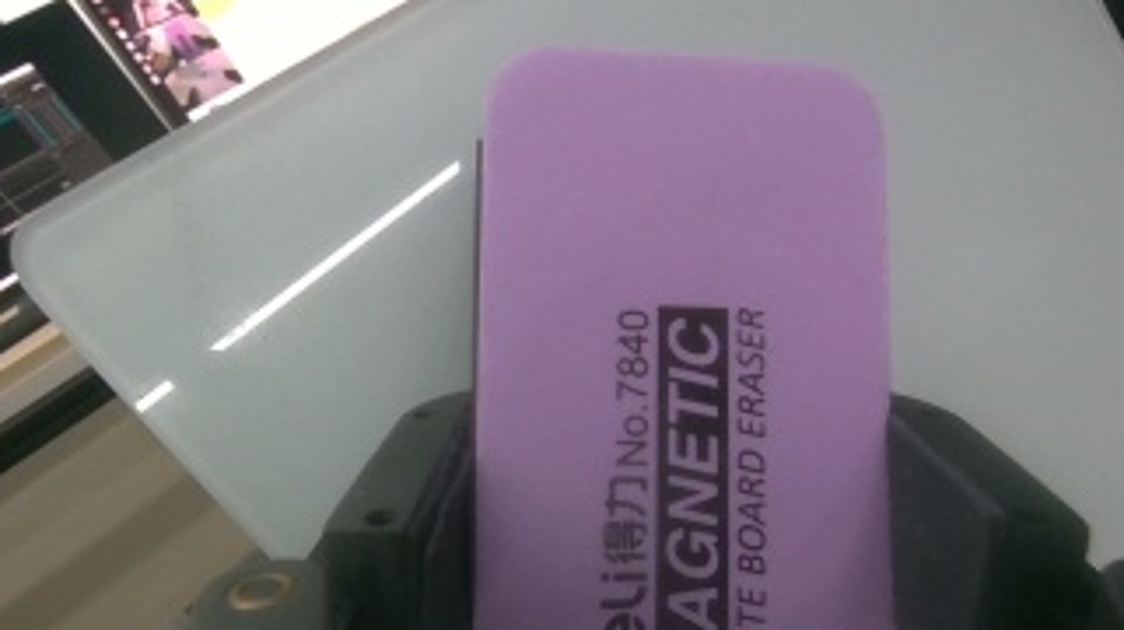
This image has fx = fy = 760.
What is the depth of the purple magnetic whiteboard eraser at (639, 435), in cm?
8.6
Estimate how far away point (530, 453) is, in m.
0.082
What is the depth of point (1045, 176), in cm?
16.6
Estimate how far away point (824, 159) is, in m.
0.088
